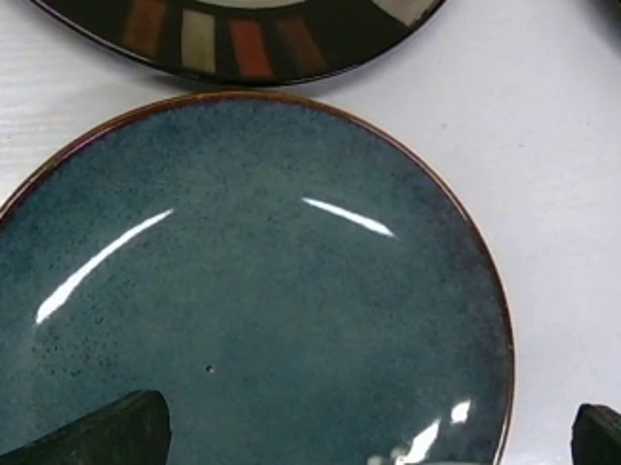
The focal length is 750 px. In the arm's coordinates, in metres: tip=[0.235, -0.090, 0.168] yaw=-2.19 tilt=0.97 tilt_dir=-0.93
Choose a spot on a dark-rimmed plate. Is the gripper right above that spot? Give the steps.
Dark-rimmed plate: at (174, 31)
Spot straight below the gripper: (224, 379)
Gap right in the image ≈ -0.023 m
Gap up in the image ≈ 0.126 m
Image right, in the arm's axes = (cos(yaw), sin(yaw)) = (cos(-2.19), sin(-2.19)) = (-0.580, -0.814)
Image up, in the arm's axes = (-sin(yaw), cos(yaw)) = (0.814, -0.580)
Move = gap right × image right + gap up × image up = -0.023 × (-0.580, -0.814) + 0.126 × (0.814, -0.580) = (0.116, -0.054) m
Target = tip + move = (0.235, -0.090) + (0.116, -0.054) = (0.351, -0.144) m
Distance to move = √(0.116² + (-0.054)²) = 0.128 m
Lined up (within 0.02 m)? 0.128 ≥ 0.02, so no
